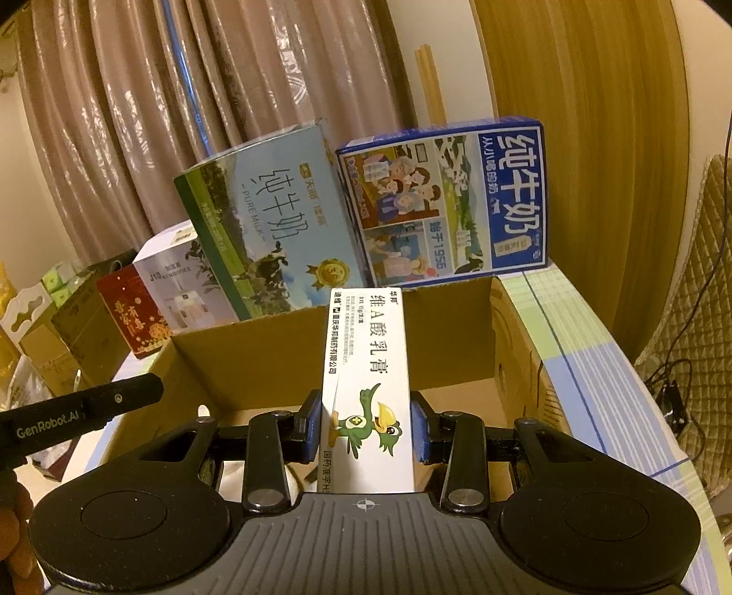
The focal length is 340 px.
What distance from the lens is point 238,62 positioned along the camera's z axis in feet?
3.151

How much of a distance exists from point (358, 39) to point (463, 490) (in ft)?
4.485

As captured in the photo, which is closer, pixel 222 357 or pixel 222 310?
pixel 222 357

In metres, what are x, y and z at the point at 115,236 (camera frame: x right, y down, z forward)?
(-1.266, -0.414, 1.375)

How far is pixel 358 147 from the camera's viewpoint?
1.316 feet

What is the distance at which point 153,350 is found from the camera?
0.542m

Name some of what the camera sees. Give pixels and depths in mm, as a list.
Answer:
- open brown cardboard box (255, 362): 338 mm
- upright white ointment carton (368, 388): 134 mm

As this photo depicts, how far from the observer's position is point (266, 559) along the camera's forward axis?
1.63 inches

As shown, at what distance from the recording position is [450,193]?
1.394ft

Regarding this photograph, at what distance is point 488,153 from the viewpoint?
38.6cm

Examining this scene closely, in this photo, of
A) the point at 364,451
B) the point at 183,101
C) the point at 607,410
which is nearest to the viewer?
the point at 364,451

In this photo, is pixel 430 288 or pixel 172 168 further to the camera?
pixel 172 168

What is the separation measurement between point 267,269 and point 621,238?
67.8 centimetres

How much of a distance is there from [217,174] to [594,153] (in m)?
0.603

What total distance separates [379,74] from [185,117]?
0.764 meters

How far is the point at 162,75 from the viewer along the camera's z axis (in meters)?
0.945

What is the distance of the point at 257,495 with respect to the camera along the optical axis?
0.190ft

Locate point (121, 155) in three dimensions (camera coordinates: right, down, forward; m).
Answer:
(-1.080, -0.719, 1.112)
